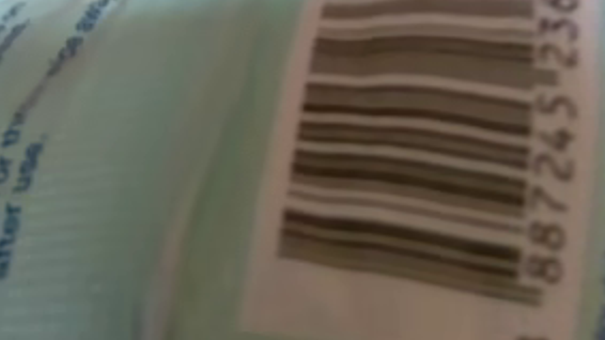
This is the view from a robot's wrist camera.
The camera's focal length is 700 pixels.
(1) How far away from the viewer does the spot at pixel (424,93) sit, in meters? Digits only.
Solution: 0.067
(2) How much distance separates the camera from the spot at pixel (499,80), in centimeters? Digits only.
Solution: 6.7
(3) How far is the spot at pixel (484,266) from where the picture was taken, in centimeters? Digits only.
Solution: 6.3
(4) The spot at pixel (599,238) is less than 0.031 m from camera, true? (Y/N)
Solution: N
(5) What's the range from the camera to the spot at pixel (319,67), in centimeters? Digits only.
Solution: 6.9
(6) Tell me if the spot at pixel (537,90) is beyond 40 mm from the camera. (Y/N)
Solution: Y
